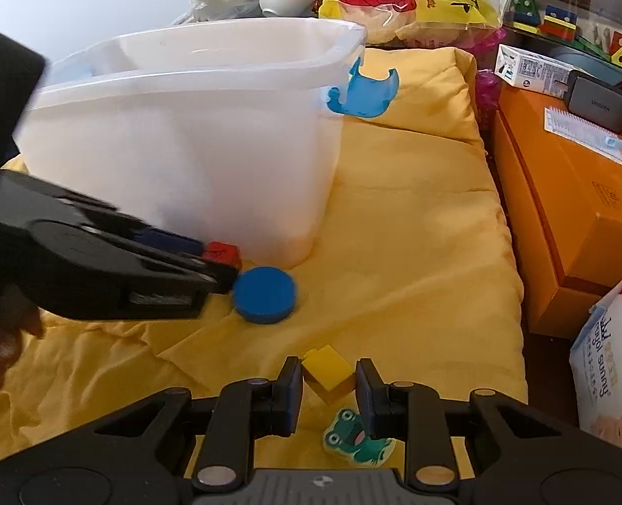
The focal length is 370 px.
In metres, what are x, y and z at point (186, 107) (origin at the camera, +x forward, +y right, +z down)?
(0.169, -0.062, -0.073)

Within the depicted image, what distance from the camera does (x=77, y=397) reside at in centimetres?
16.6

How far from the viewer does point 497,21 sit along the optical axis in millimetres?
364

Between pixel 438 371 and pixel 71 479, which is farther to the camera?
pixel 438 371

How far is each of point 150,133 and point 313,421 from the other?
0.570 ft

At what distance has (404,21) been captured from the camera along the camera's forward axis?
40.1 cm

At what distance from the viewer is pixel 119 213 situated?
190 millimetres

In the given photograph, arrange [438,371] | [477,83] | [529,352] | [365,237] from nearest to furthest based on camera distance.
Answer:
[438,371]
[529,352]
[365,237]
[477,83]

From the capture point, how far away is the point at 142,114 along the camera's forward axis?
17.6 cm

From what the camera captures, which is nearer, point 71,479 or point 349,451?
point 71,479

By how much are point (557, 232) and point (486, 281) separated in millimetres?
58

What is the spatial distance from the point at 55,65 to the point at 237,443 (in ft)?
1.15

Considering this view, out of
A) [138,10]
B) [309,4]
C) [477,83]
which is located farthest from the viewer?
[138,10]

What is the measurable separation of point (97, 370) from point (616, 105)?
0.46 meters

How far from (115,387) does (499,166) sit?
393mm

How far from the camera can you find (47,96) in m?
0.16

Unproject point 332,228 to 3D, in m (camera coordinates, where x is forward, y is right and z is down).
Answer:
(0.271, 0.016, -0.018)

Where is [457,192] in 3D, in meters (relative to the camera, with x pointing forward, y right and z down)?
(0.302, 0.125, -0.053)

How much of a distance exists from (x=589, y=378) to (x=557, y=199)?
0.378 ft

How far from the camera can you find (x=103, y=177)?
0.22 meters

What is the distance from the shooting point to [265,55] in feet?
0.96

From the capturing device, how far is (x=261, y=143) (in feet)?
0.59
